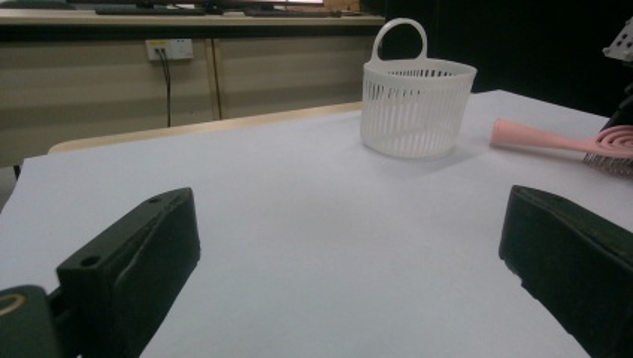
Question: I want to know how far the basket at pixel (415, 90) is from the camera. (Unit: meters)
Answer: roughly 0.33 m

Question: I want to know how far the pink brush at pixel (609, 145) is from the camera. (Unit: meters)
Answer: roughly 0.35 m

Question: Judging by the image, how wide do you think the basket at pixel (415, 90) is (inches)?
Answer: roughly 5 in

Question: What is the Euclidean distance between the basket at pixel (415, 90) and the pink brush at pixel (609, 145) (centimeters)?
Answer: roughly 23 cm

